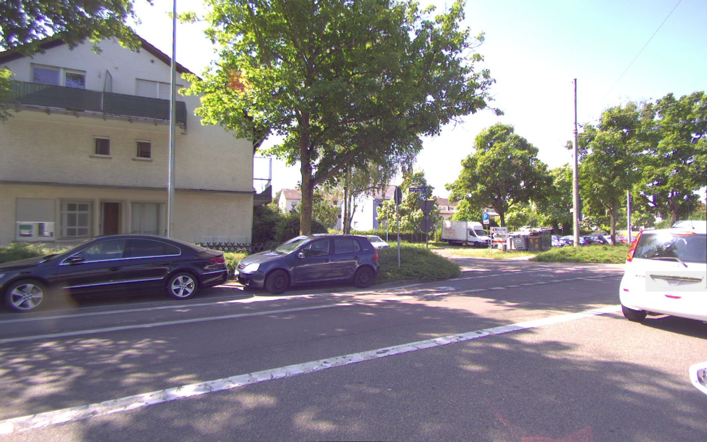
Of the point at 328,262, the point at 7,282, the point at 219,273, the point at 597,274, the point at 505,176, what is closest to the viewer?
the point at 7,282

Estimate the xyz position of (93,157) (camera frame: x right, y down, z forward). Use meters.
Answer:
(-11.49, -2.80, 15.87)

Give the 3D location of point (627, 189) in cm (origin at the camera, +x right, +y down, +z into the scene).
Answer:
(2050, -250, 2737)

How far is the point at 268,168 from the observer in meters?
19.9

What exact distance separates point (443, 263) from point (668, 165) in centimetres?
2278

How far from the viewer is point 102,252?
28.8ft

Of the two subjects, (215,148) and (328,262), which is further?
(215,148)

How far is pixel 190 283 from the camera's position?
27.7 feet

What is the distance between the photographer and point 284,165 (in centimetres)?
1635

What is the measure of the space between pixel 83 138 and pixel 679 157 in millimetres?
39239

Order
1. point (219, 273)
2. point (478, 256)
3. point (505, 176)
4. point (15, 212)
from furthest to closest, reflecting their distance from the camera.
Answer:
1. point (505, 176)
2. point (478, 256)
3. point (15, 212)
4. point (219, 273)

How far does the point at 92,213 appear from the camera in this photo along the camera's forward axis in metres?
15.9

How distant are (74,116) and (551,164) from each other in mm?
66230

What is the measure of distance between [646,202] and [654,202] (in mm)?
538

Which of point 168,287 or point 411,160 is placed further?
point 411,160

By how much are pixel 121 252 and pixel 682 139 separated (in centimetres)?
3733

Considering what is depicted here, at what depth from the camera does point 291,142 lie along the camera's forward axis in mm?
14149

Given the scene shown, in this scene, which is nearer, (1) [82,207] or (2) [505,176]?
(1) [82,207]

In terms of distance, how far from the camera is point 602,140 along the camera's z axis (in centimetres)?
2333

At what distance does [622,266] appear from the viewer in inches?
231

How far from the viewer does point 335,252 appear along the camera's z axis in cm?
1013

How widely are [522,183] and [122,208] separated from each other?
27.6 meters

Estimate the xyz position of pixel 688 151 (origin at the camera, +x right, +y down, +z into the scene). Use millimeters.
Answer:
(25360, -5332, 27714)
